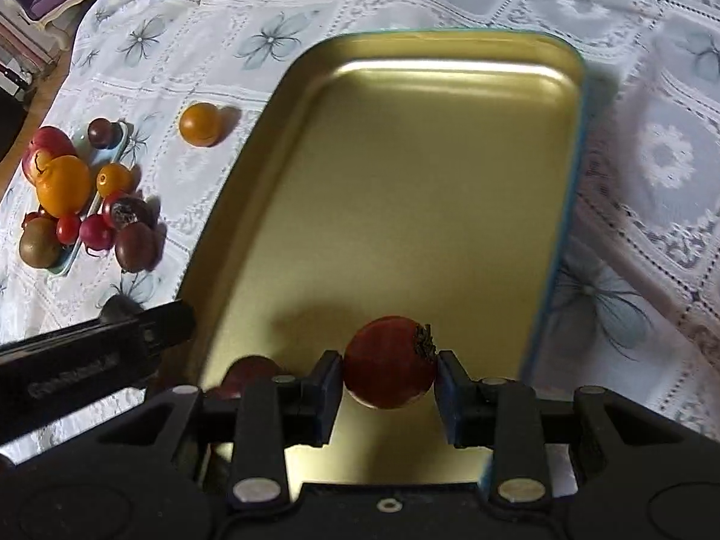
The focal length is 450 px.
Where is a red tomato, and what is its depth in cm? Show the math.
Pixel: (389, 360)
Endpoints: (389, 316), (389, 408)
Apparent size = 408 − 316 = 92 px
Physical size ≈ 2.9 cm
Depth = focal length × physical size / apparent size = 450 × 2.9 / 92 = 14.2 cm
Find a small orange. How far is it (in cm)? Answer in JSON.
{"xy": [113, 177], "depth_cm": 37.0}
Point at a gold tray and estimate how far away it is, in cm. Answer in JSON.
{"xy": [402, 175], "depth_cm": 27.1}
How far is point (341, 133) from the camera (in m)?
0.30
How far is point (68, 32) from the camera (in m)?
1.77
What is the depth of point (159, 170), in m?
0.37
